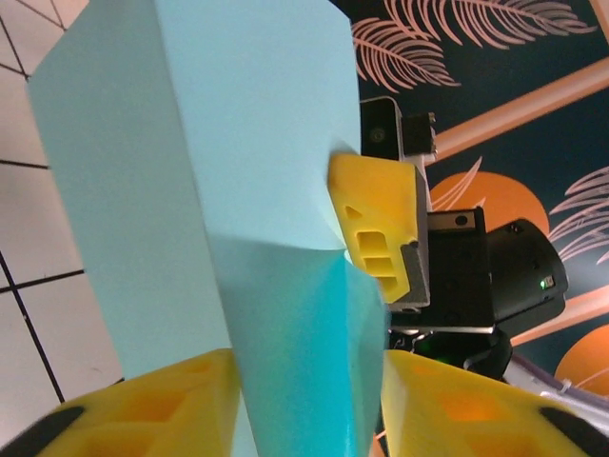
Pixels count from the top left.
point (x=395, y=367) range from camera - 8.0 centimeters
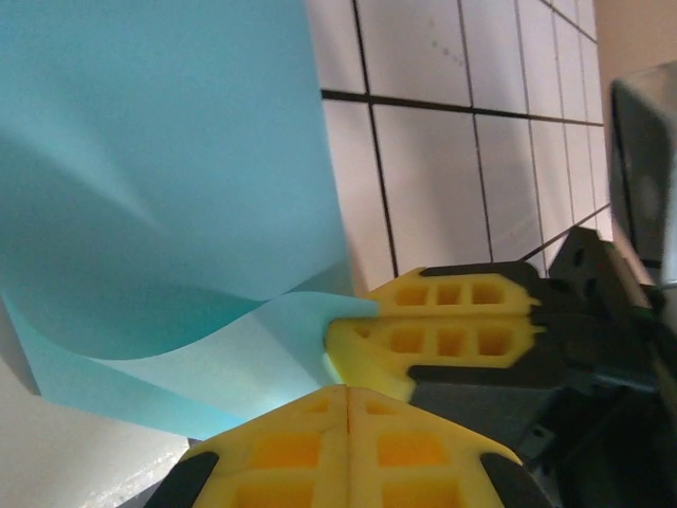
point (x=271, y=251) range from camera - 13.0 centimeters
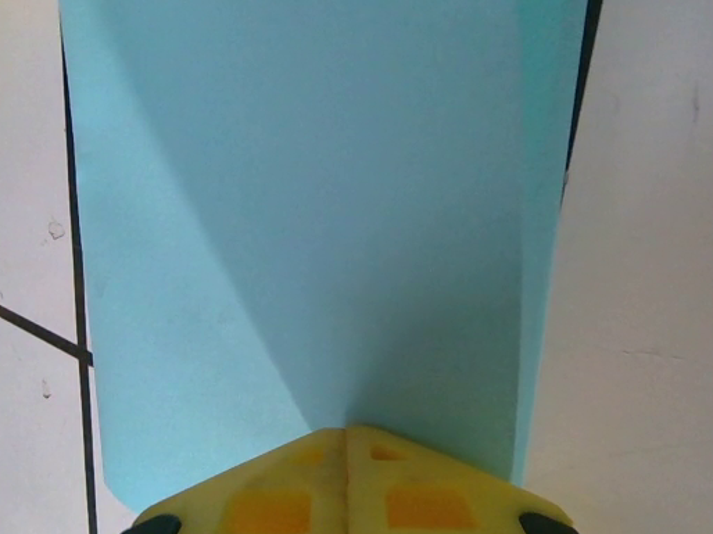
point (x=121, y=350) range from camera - 12.3 centimeters
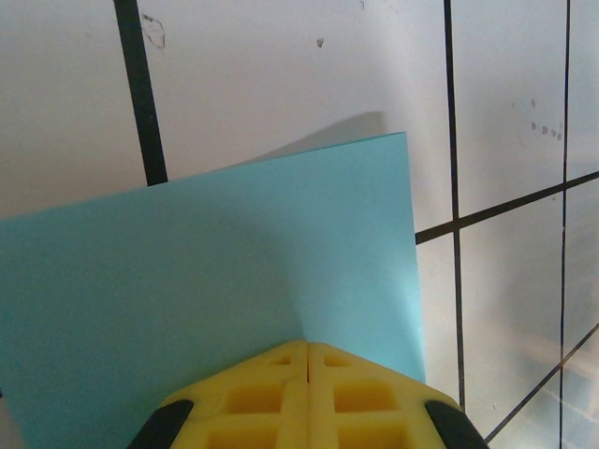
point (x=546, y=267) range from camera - 18.2 centimeters
